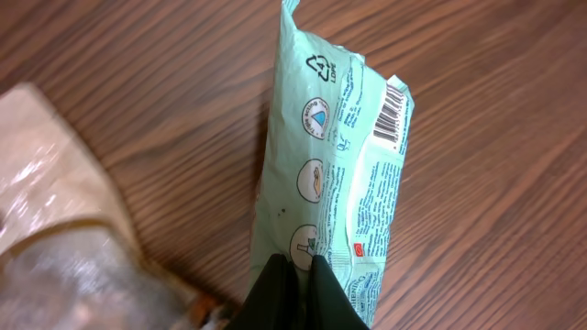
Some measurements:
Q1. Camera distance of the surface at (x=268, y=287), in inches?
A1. ~2.8 inches.

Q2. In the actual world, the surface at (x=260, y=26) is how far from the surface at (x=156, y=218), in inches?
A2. ~5.3 inches.

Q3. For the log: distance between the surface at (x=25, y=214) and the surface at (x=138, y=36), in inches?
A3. ~4.6 inches.

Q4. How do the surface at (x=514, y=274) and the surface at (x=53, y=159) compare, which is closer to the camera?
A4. The surface at (x=53, y=159).

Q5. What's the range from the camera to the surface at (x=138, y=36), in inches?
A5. ~6.9 inches.

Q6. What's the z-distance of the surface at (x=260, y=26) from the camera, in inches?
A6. ~7.3 inches.

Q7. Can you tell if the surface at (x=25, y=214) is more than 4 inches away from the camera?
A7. Yes.

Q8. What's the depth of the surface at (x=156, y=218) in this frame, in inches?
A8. ~7.1 inches.

